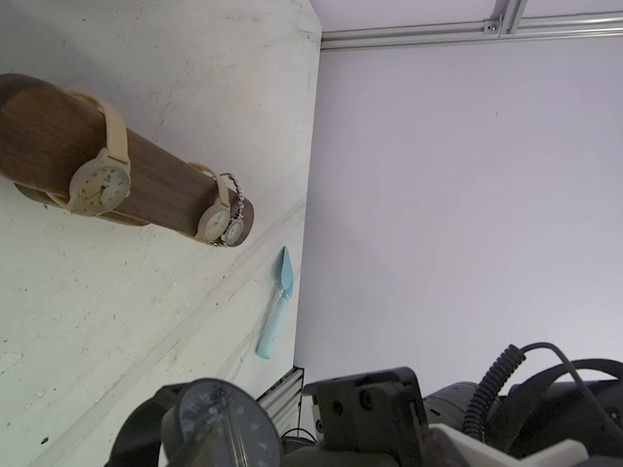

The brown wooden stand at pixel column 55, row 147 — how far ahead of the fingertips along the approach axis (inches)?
~5.1 in.

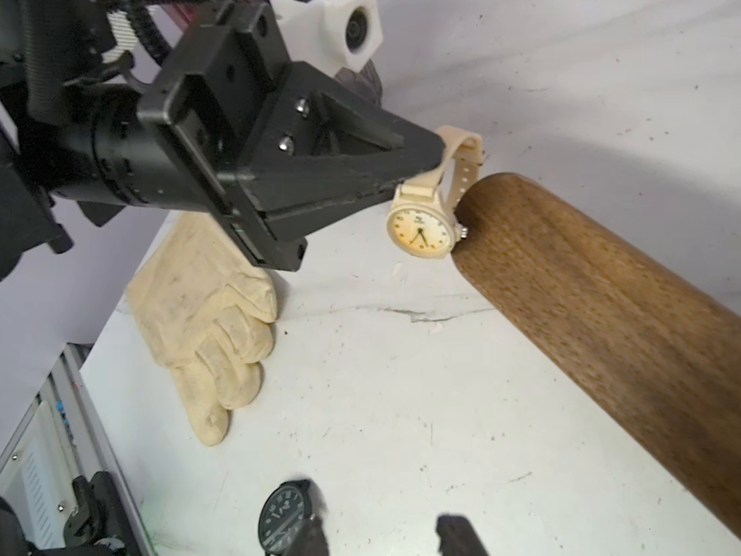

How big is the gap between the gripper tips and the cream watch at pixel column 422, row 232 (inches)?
~4.7 in.

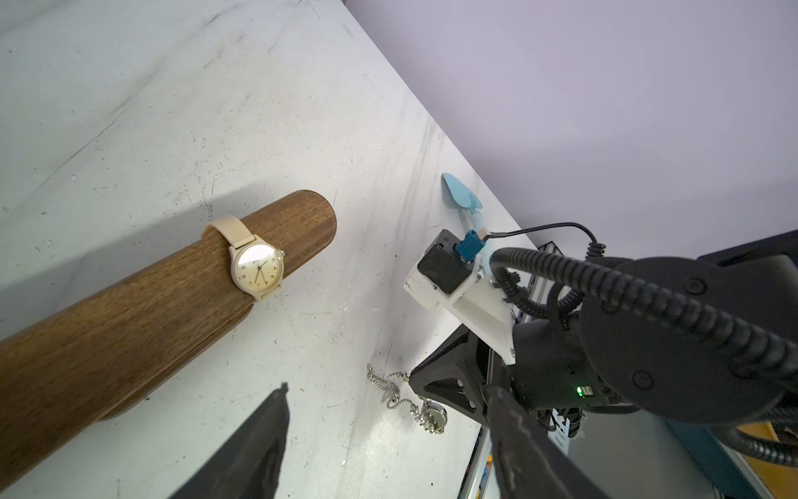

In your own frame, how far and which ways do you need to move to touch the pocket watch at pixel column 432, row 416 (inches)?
1.6 in right, 7.2 in down, 4.6 in forward.

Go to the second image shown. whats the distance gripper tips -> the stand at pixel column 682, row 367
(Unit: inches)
~4.3 in.

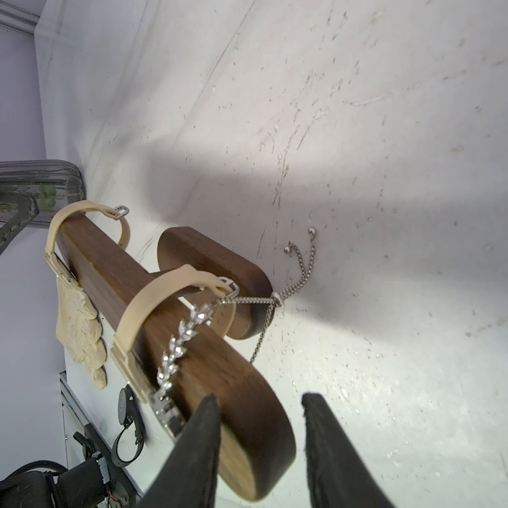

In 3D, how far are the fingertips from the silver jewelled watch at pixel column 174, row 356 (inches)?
~1.5 in.

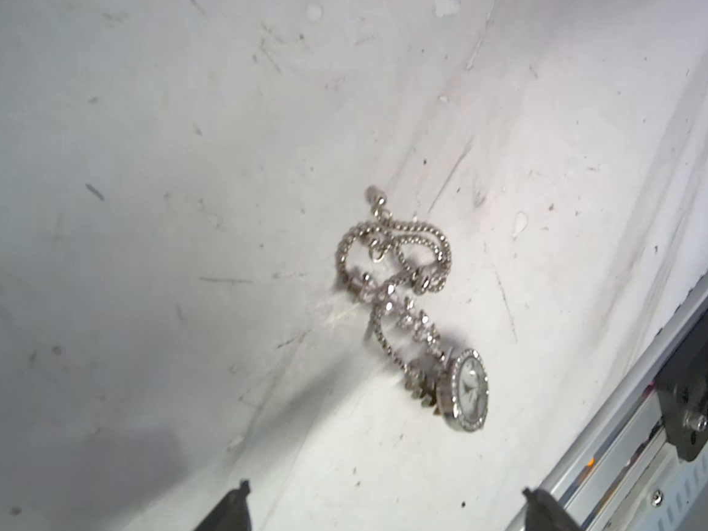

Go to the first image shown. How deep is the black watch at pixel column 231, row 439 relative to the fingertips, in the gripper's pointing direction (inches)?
~0.6 in.

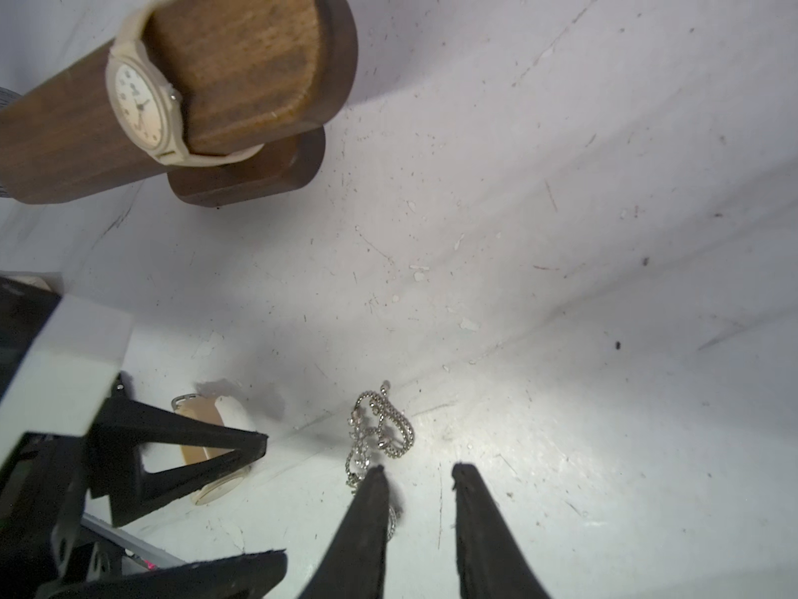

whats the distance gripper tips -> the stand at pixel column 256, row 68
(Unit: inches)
~5.4 in.

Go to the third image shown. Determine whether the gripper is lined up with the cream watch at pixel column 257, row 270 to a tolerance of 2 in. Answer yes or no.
No.

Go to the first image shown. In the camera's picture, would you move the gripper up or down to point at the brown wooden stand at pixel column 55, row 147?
Up.

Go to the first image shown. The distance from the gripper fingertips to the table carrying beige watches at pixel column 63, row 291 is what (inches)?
~11.1 in.

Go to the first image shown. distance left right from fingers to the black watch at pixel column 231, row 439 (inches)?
1.1 in left.

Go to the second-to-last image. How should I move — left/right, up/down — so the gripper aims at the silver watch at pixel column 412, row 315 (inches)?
0.2 in right, 0.6 in up.

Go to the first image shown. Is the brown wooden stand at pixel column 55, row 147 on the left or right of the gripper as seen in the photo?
Left.

